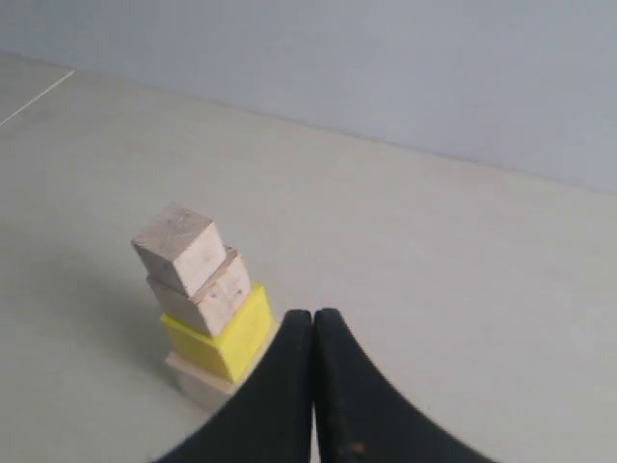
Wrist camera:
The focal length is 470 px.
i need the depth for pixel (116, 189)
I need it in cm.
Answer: 71.5 centimeters.
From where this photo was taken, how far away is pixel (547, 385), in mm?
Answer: Maybe 444 millimeters.
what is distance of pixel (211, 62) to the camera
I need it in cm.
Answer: Maybe 77.1 centimeters.
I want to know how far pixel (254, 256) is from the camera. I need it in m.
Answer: 0.594 meters.
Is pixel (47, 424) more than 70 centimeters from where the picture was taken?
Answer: no
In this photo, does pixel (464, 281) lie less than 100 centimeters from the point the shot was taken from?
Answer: yes
